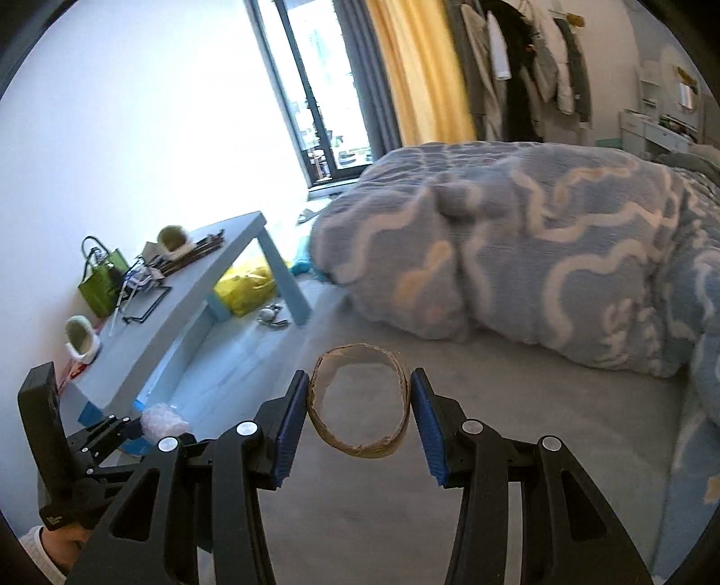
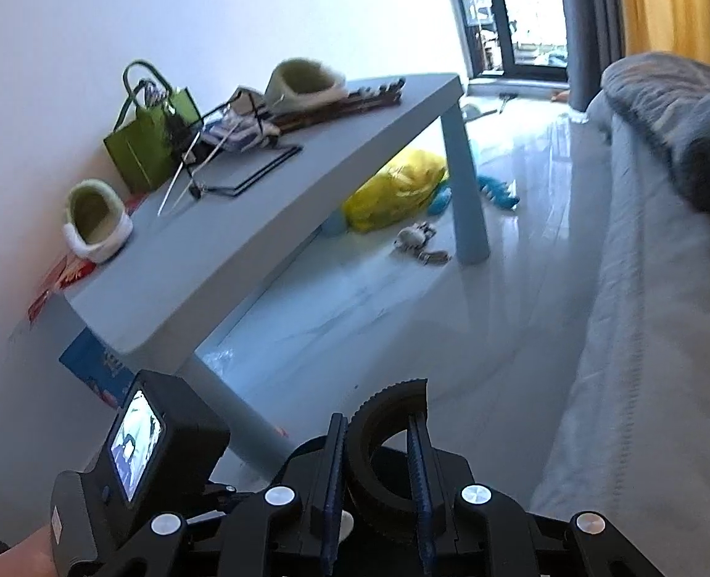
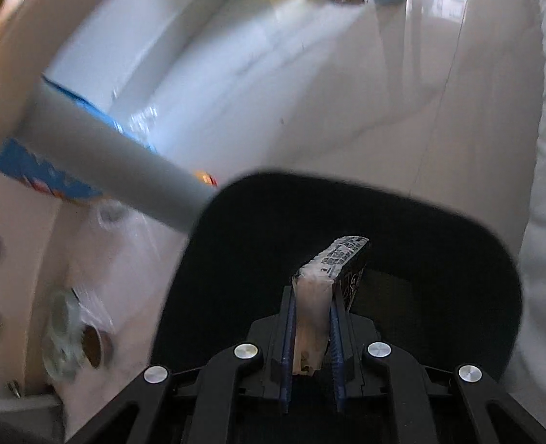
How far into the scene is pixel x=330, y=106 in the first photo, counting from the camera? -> 179.7 centimetres
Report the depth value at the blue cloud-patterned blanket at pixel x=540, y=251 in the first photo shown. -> 22.2 centimetres
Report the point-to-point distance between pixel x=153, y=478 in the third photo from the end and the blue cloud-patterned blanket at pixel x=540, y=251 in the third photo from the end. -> 30.5 centimetres
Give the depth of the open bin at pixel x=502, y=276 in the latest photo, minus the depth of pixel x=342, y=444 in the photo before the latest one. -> 2.8 centimetres
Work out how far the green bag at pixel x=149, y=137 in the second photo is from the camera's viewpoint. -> 59.7 centimetres
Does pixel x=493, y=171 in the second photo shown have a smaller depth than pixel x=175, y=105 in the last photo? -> no
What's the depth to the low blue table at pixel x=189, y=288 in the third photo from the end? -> 54.7 centimetres
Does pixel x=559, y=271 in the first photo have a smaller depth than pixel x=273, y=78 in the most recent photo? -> yes
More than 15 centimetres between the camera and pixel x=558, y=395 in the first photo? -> yes
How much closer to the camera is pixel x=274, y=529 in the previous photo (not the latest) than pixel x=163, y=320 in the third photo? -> 13.5 centimetres
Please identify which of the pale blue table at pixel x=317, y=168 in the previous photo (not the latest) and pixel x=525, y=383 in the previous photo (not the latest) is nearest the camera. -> the pale blue table at pixel x=317, y=168 in the previous photo (not the latest)
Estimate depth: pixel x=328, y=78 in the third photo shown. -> 53.5 centimetres
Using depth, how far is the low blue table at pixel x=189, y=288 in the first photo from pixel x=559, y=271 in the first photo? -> 66.8 centimetres
